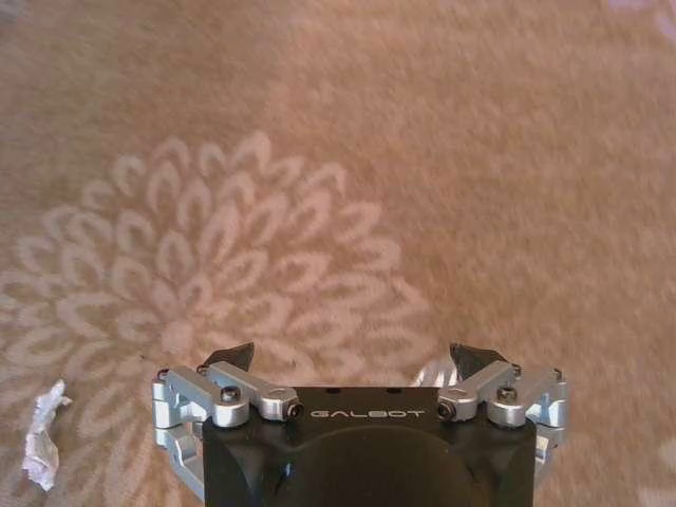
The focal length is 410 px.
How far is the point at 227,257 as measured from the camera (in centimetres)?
37.1

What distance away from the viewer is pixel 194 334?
34.6 cm

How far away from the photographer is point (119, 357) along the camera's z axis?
34.1 cm

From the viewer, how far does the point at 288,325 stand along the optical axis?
345 millimetres

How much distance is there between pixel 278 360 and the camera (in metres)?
0.334

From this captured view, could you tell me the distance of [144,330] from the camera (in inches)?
13.73

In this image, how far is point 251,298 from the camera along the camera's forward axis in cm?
35.5

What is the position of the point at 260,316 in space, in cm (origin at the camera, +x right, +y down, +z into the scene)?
(-6.1, 5.0, 34.9)

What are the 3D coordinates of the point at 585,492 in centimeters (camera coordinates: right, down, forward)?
(17.4, 16.2, 28.1)

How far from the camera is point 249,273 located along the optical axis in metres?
0.365

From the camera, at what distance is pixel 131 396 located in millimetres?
330
